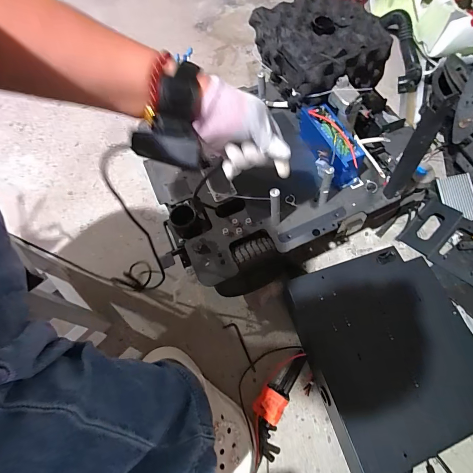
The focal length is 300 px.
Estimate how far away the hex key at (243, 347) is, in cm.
61.7
